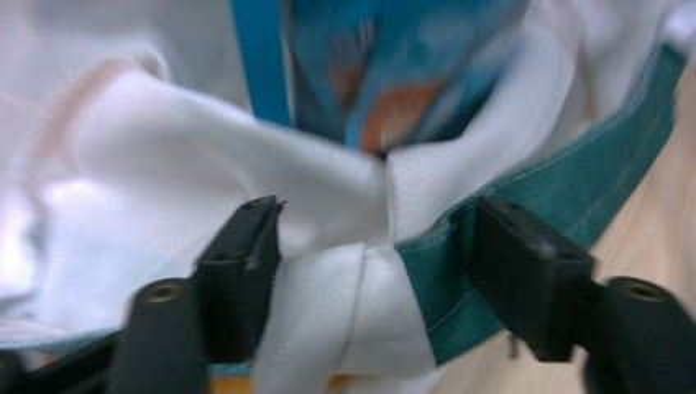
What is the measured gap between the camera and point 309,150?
0.407 feet

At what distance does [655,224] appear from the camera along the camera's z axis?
7.50 inches

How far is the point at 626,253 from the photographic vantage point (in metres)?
0.181

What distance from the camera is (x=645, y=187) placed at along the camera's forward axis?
0.661 ft

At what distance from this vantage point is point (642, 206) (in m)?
0.195

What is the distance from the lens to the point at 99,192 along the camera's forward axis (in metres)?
0.164
